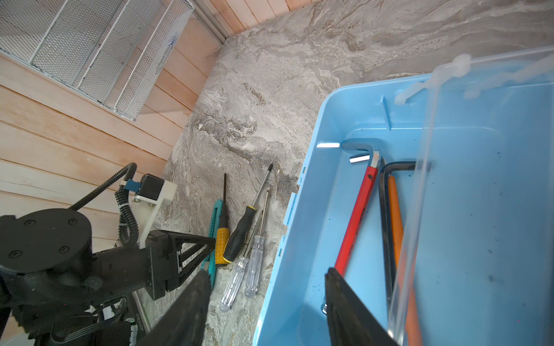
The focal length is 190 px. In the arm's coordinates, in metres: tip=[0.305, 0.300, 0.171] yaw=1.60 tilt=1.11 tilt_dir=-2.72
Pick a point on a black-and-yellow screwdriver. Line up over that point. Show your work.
Black-and-yellow screwdriver: at (237, 237)
Where the gripper would land: (351, 281)
Gap right in the image: about -0.147 m
Gap up in the image: about 0.057 m
Image right, in the arm's axes = (cos(yaw), sin(yaw)) = (cos(1.60), sin(1.60)) = (-0.029, 1.000)
Image up, in the arm's axes = (-sin(yaw), cos(yaw)) = (-1.000, -0.029)
Move = gap right * image right + gap up * image up = -0.147 * (-0.029, 1.000) + 0.057 * (-1.000, -0.029) = (-0.053, -0.149) m
Goal = tip + move = (0.305, 0.300) + (-0.053, -0.149) = (0.252, 0.151) m
Length of the move = sqrt((-0.053)^2 + (-0.149)^2) = 0.158 m
Lined up before the move (within 0.02 m)? 0.158 >= 0.02, so no
